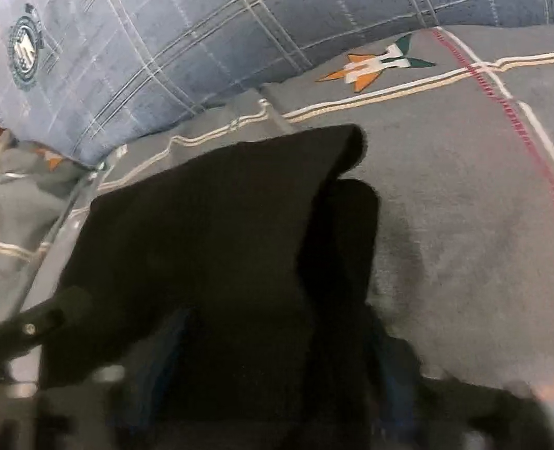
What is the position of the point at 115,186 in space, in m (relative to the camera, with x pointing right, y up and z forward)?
(-0.200, 0.048, 0.358)

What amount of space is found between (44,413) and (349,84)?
0.911 feet

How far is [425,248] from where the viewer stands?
0.13 metres

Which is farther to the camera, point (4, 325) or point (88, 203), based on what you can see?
point (88, 203)

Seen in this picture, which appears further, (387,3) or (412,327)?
(387,3)

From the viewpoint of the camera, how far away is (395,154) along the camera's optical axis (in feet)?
0.54

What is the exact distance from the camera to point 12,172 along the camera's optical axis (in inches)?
17.32

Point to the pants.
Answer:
(222, 244)

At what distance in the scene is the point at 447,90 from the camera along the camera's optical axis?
17.6 cm

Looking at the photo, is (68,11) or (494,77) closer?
(494,77)

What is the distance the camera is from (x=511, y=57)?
164 millimetres

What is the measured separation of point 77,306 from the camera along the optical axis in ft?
0.44

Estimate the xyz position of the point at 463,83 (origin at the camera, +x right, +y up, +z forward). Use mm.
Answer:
(125, 95, 171)

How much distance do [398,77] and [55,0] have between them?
0.50 meters

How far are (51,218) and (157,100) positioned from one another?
283 millimetres

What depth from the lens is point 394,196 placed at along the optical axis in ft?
0.49

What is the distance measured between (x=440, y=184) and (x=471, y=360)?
83mm

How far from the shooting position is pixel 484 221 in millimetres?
118
